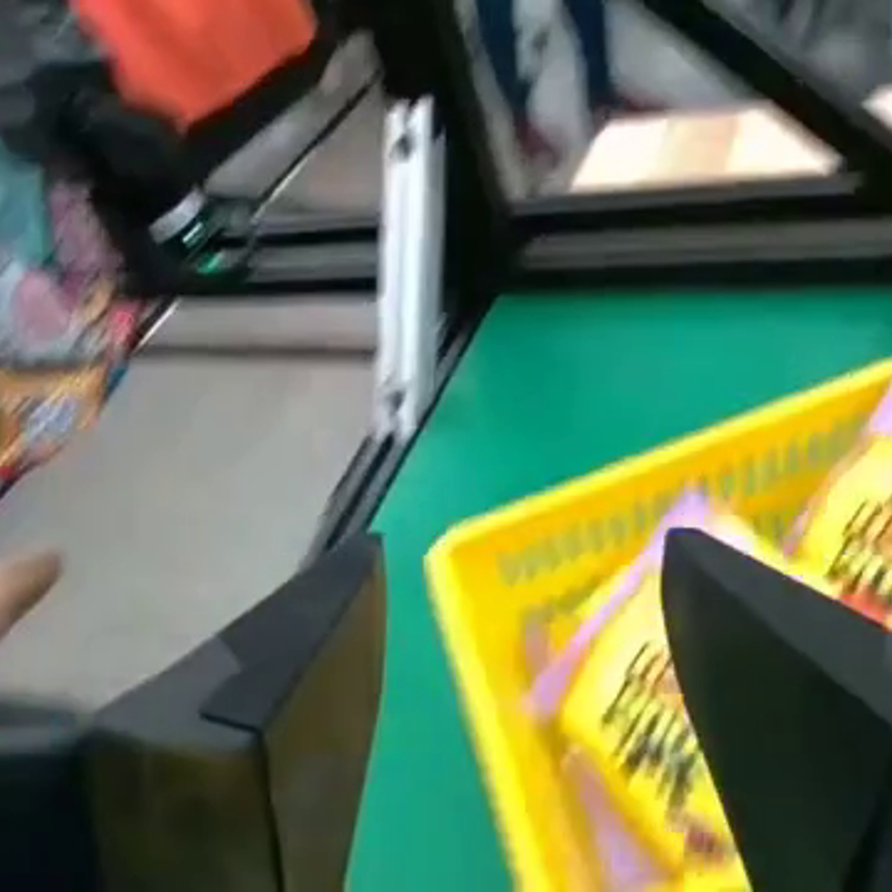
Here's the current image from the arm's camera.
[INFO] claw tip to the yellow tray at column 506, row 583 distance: 0.129 metres.
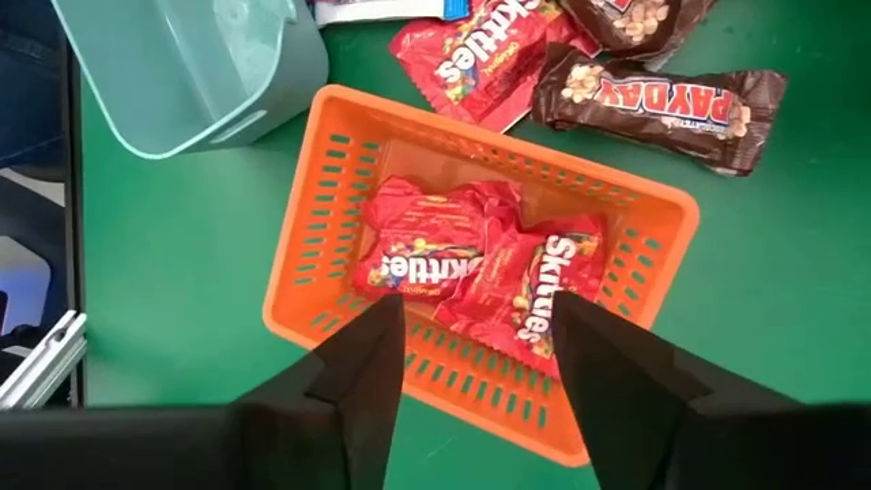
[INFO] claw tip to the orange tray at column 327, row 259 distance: 0.132 metres.
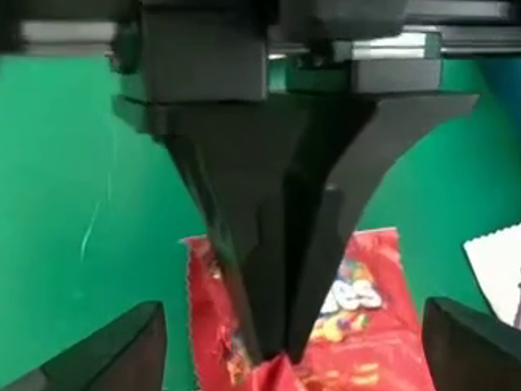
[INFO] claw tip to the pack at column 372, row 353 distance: 0.055 metres.
